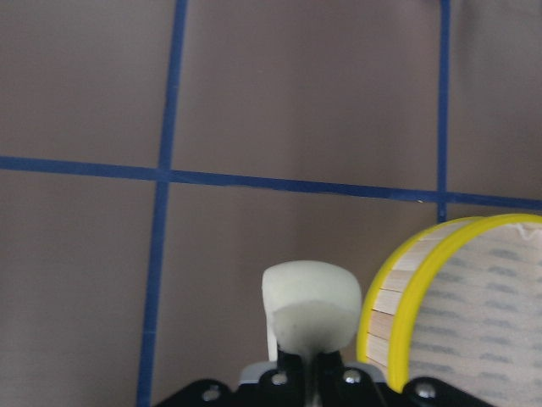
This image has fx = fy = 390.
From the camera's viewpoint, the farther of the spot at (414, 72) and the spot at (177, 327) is the spot at (414, 72).
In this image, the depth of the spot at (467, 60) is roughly 37.8 centimeters.
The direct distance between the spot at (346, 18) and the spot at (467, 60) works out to 12.6 centimeters.
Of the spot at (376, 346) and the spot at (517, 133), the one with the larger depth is the spot at (517, 133).
